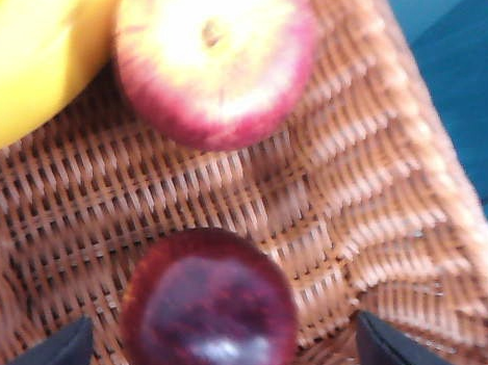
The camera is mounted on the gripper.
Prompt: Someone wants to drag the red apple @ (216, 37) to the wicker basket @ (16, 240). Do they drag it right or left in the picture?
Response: left

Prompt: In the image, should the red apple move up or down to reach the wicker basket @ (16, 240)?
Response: down

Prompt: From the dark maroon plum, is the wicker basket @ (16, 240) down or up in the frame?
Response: up

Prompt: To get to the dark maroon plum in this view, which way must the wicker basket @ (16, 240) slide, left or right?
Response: right

